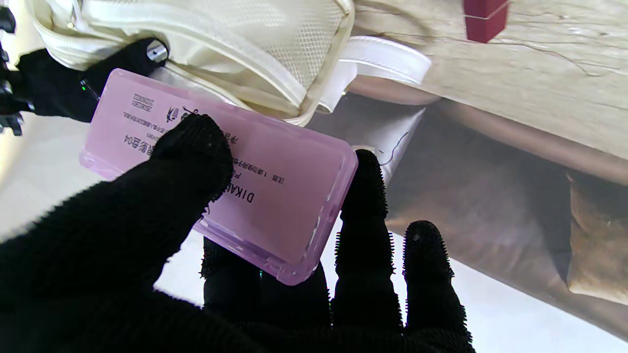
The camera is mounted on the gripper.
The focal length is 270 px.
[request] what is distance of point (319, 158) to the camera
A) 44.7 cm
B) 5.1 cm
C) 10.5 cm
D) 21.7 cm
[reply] C)
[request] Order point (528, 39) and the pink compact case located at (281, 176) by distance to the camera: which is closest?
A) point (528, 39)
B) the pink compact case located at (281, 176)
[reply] B)
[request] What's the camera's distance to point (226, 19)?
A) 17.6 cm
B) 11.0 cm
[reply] A)
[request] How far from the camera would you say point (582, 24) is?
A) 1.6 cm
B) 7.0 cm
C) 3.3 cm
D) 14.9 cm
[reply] D)
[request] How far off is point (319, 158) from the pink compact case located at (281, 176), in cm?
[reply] 1.7 cm
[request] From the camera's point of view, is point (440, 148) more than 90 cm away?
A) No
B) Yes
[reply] A)
